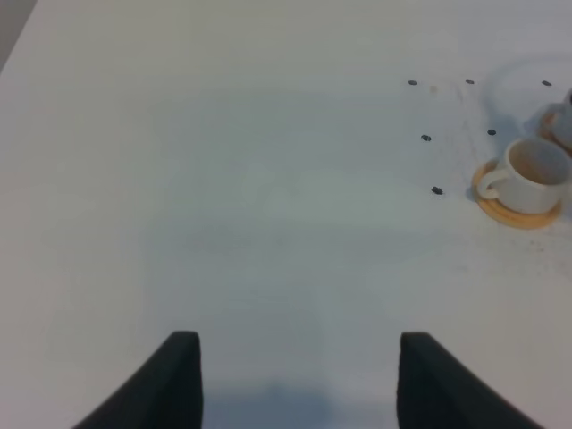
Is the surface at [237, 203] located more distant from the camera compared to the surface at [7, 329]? Yep.
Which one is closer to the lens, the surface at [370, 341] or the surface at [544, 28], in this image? The surface at [370, 341].
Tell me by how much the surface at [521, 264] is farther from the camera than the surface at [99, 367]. 0.062 m.
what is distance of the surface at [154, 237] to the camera 0.384 m.
